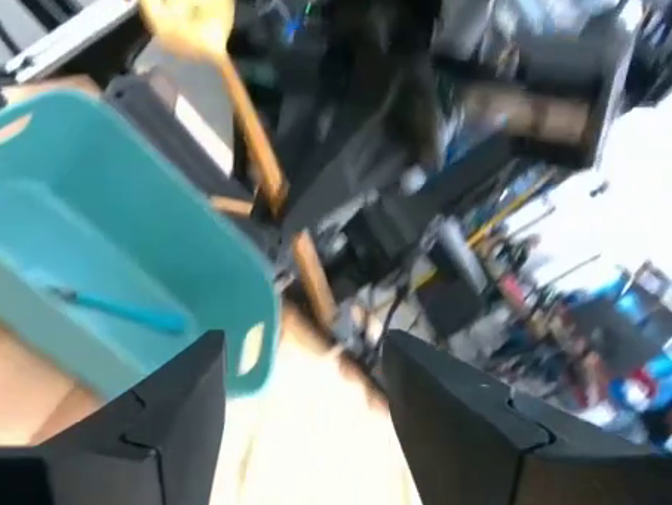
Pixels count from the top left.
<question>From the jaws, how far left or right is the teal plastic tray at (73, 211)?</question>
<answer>From here, 15.6 centimetres left.</answer>
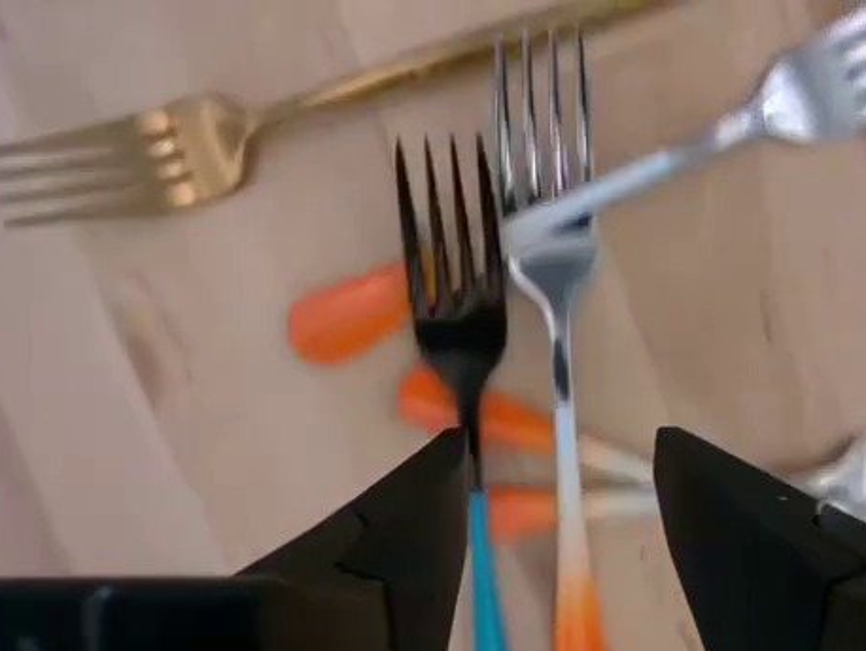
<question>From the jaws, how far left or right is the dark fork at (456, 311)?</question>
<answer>From here, 2.6 centimetres left.</answer>
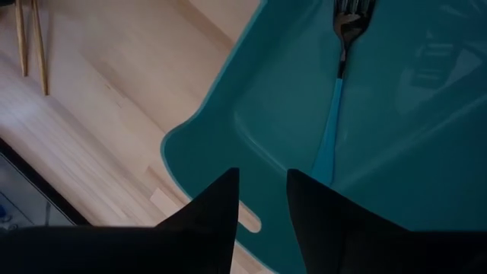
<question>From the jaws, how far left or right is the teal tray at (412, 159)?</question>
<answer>From here, 10.4 centimetres right.</answer>
